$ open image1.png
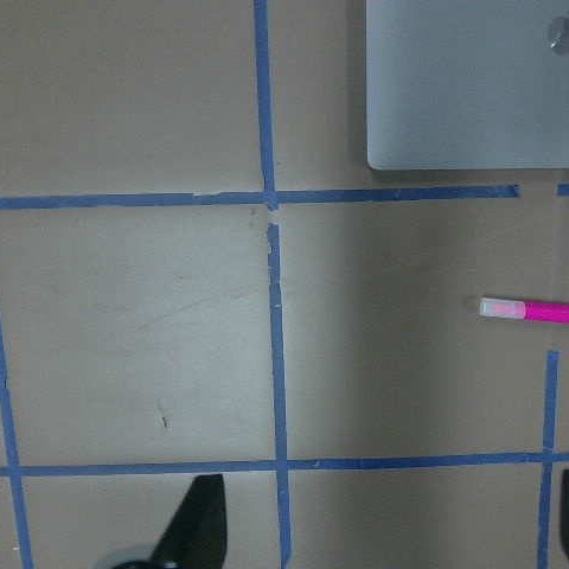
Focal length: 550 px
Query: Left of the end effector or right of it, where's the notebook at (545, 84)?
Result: right
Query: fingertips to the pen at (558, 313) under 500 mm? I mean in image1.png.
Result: yes
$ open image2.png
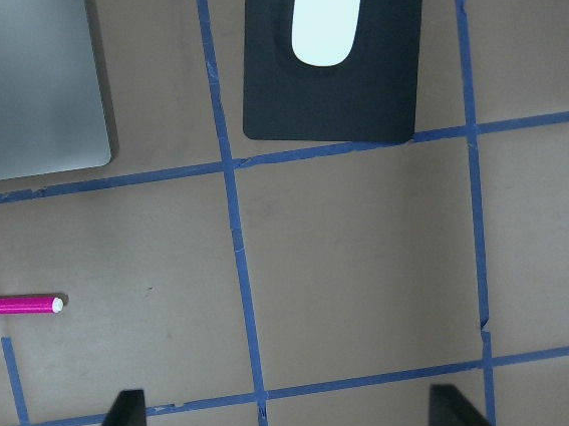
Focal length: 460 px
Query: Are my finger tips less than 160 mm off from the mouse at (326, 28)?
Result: no
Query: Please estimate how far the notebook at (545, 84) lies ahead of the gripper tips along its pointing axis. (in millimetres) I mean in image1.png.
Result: 289 mm
